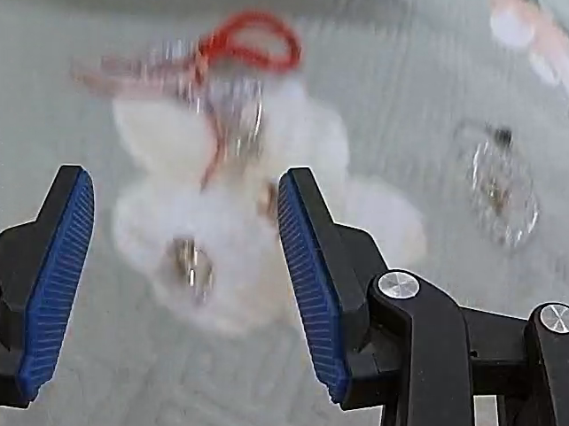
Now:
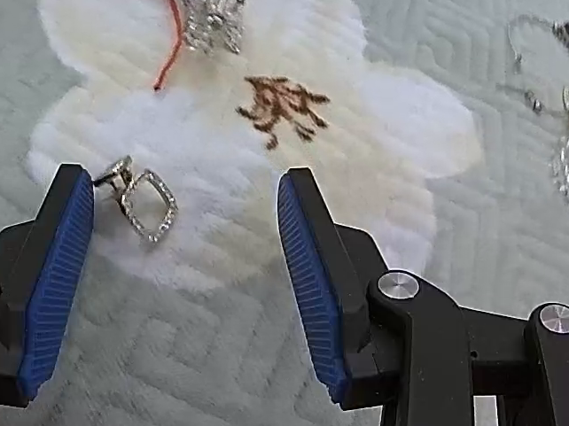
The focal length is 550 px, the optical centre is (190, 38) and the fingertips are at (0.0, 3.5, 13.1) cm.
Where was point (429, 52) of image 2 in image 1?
[395, 168]
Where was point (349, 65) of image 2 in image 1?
[335, 175]
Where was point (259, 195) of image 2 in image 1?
[270, 272]
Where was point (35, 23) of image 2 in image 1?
[111, 122]
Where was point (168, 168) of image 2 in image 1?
[209, 247]
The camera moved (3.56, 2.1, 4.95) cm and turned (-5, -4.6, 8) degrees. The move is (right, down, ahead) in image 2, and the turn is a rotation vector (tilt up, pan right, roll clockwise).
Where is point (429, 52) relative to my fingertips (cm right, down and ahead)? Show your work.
In image 1: (395, 168)
Lens distortion: too large to triangulate
Depth by eye ≈ 18.8 cm
Right of the camera ≈ 8.8 cm
Down from the camera ≈ 0.5 cm
Offset = (right, down, depth) - fingertips = (8.8, 0.5, 18.8) - (0.0, 3.5, 13.1) = (8.8, -3.0, 5.7) cm
Between the fingers? no
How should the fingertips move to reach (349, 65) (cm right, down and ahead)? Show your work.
In image 1: (335, 175)
Lens distortion: too large to triangulate
Depth by eye ≈ 17.5 cm
Right of the camera = (x - centre x) · depth / focal length = (349 - 190) · 17.5 / 550 = 5.1 cm
Down from the camera = (y - centre y) · depth / focal length = (65 - 38) · 17.5 / 550 = 0.9 cm
Offset = (right, down, depth) - fingertips = (5.1, 0.9, 17.5) - (0.0, 3.5, 13.1) = (5.1, -2.6, 4.4) cm
Between the fingers? no
